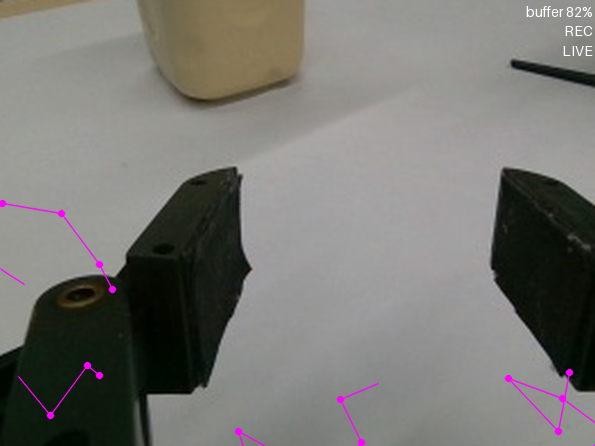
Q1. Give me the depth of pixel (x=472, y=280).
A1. About 19.5 cm

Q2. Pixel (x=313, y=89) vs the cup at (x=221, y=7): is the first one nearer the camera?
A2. No

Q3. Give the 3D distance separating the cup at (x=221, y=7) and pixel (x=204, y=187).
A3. About 18.2 cm

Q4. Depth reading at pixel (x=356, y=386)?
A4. About 16.4 cm

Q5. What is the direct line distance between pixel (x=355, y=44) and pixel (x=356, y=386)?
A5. About 26.6 cm

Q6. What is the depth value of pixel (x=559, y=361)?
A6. About 8.2 cm

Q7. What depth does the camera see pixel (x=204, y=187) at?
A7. About 10.0 cm

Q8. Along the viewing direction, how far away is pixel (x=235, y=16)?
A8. About 25.5 cm

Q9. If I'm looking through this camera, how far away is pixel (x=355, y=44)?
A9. About 35.3 cm

